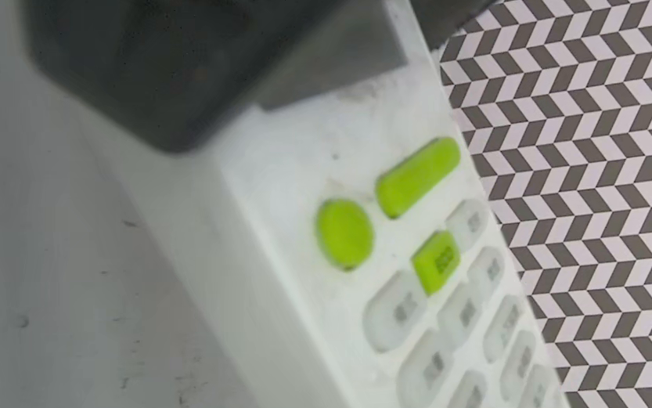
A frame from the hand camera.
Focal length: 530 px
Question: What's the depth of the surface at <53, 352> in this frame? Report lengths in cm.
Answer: It's about 20.6 centimetres away.

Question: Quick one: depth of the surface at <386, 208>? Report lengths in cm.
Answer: Looks like 7.3 centimetres.

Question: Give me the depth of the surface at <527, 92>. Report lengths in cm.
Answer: About 52.1 centimetres.

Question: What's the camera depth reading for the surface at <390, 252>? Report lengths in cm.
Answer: Approximately 7.2 centimetres.

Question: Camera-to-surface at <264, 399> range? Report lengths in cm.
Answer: 6.4 centimetres or so.

